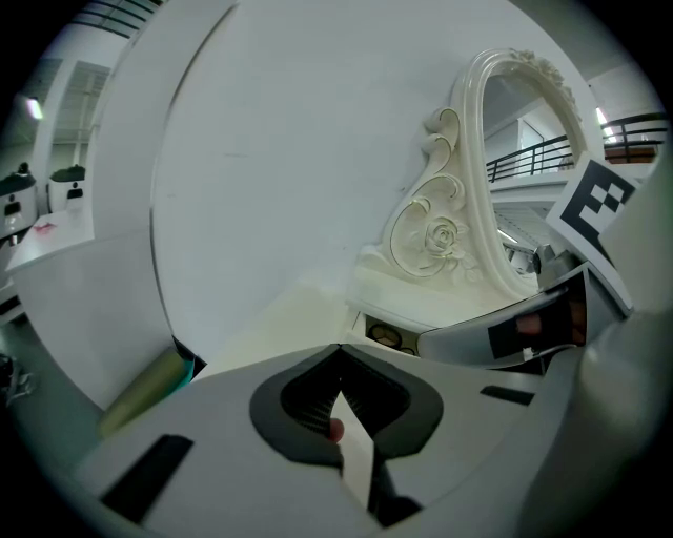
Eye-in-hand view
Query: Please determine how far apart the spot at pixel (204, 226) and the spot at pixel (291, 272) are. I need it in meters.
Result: 0.295m.
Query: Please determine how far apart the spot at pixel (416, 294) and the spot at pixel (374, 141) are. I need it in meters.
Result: 0.288m.
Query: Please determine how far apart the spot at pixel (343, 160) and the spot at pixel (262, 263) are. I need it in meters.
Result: 0.285m.
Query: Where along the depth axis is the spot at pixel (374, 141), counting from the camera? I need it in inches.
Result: 9.7in.
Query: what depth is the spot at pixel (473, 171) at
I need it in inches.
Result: 7.5in.
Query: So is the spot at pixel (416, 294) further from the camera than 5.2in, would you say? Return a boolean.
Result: True
